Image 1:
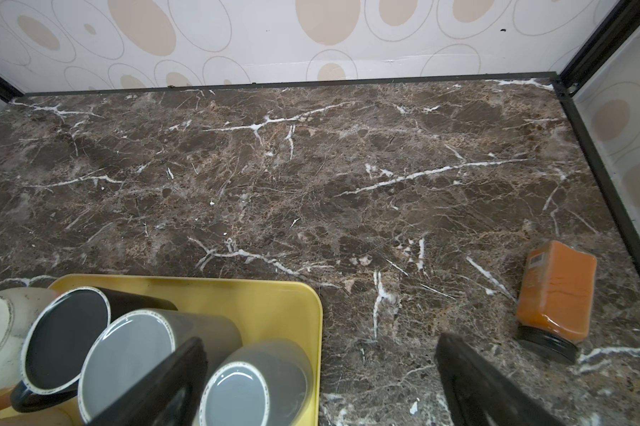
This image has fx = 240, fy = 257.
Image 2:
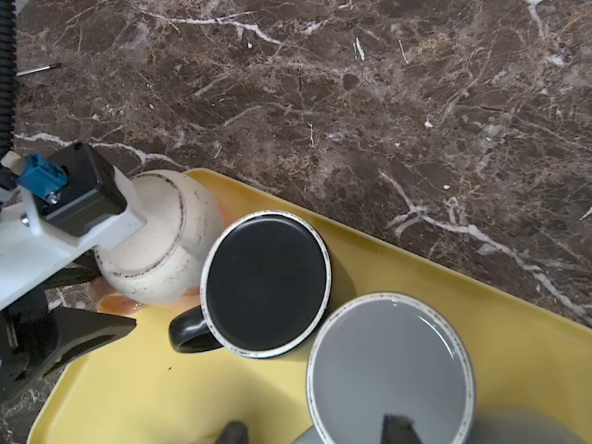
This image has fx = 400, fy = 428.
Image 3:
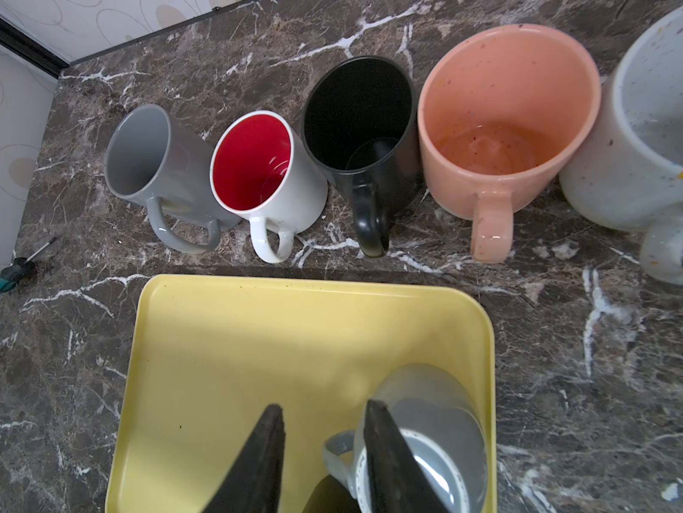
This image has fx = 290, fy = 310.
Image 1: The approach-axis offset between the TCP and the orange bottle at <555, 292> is 110 mm.
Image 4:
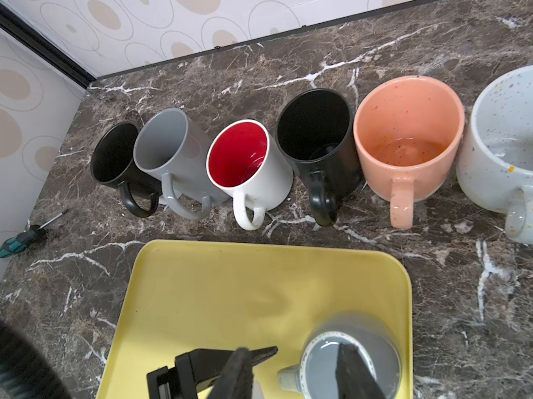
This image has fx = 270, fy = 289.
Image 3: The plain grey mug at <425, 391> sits 105 mm from the gripper's fingertips.
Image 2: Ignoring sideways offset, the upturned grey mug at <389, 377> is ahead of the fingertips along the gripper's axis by 69 mm.
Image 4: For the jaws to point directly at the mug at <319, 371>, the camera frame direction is down.
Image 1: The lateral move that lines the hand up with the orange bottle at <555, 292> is 229 mm right.
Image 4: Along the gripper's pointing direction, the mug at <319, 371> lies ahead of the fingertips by 54 mm.
